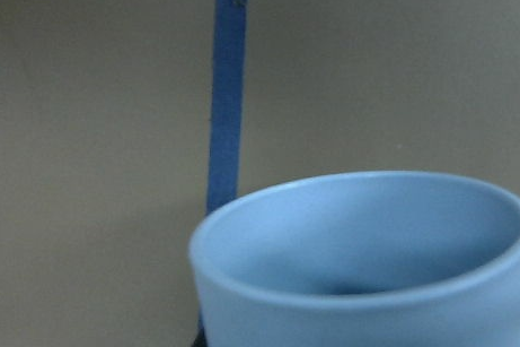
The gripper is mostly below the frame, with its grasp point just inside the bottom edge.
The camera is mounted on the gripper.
Where is the pale blue cup at (397, 311) relative to my fingertips, in my own frame? No need to be exact. 0 in right, 1 in up and 2 in back to get there.
